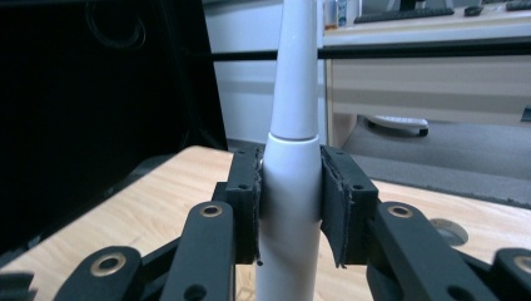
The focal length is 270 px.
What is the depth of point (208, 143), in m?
1.66
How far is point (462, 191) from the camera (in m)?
1.20
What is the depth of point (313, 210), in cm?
9.4
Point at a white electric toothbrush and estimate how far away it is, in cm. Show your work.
Position in the image: (289, 206)
Opposite edges: (266, 149), (320, 152)
Span in pixels = √((320 − 266)² + (152 − 149)²) = 54 px
True span ≈ 1.8 cm
Depth = focal length × true span ÷ span in pixels = 270 × 1.8 ÷ 54 = 9.0 cm
